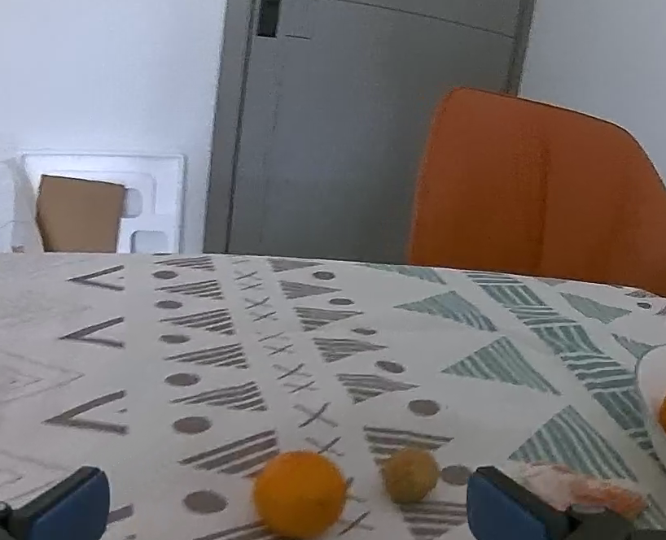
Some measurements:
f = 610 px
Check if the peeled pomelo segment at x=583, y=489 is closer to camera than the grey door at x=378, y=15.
yep

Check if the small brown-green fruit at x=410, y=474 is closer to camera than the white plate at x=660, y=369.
yep

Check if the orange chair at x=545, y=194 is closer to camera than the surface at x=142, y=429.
nope

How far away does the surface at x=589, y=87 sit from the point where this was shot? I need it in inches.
About 56.5 inches from the camera.

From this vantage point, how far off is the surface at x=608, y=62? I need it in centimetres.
Looks like 135.6 centimetres.

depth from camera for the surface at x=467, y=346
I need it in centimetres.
Looks like 40.9 centimetres.

